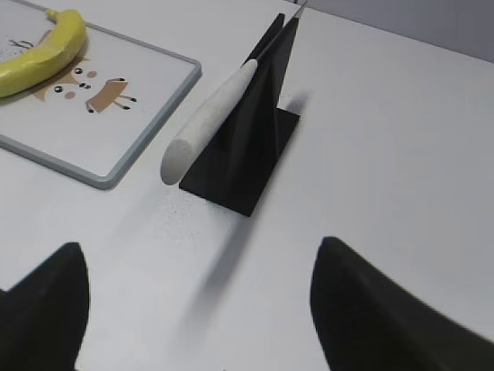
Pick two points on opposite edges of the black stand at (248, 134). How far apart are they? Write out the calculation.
True size ≈ 16.5 cm
Endpoints: (214, 201), (289, 56)
Apparent size = √((289 - 214)² + (201 - 56)²) = 163 px
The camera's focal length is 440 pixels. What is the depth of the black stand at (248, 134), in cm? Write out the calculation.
Depth = focal length · true size / apparent size = 440 · 16.5 / 163 = 44.5 cm
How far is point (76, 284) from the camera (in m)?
0.105
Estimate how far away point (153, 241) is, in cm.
40.1
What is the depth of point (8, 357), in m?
0.073
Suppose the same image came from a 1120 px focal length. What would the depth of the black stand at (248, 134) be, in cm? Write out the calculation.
Depth = focal length · true size / apparent size = 1120 · 16.5 / 163 = 113.4 cm
